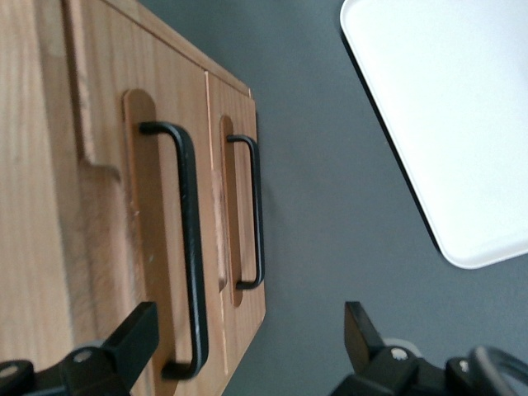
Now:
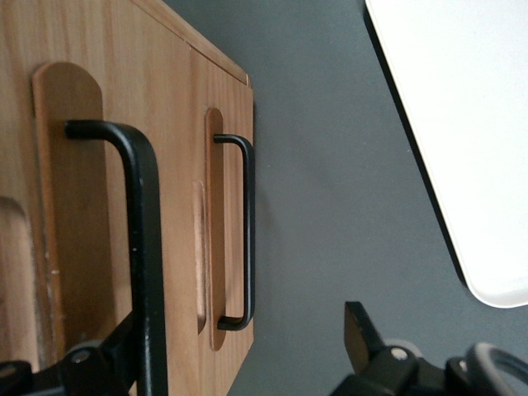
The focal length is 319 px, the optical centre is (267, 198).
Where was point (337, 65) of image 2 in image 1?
[323, 77]
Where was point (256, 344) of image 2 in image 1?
[267, 318]
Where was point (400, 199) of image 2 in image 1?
[381, 183]
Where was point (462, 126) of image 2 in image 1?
[427, 121]
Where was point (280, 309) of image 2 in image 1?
[287, 285]
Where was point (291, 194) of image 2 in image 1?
[291, 185]
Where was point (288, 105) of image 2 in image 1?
[284, 112]
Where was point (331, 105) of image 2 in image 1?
[319, 110]
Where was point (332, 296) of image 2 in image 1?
[330, 270]
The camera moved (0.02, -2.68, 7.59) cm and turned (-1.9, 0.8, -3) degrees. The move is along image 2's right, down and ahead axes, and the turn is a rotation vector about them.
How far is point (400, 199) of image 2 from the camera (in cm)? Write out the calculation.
Match in image 1: (381, 183)
Lens distortion: small
Without the rotation = (381, 183) rotated by (1.9, -0.8, 3) degrees = (377, 178)
Disparity in x = 377 − 400 = -23 px
Pixels from centre = 377 − 267 = 110 px
Depth = (focal length × move right − pixels from centre × move ahead) / disparity = (319 × 0.02 − 110 × 7.59) / (-23) = (6.38 − 834.9) / (-23) = -828.52 / (-23) = 36.0 cm
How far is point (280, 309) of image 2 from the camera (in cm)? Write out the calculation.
Match in image 1: (287, 285)
Lens distortion: small
Without the rotation = (287, 285) rotated by (1.9, -0.8, 3) degrees = (278, 274)
Disparity in y = 274 − 309 = -35 px
Pixels from centre = 274 − 198 = 76 px
Depth = (focal length × move down − pixels from centre × move ahead) / disparity = (319 × (-2.68) − 76 × 7.59) / (-35) = (-854.92 − 576.84) / (-35) = -1431.76 / (-35) = 40.9 cm
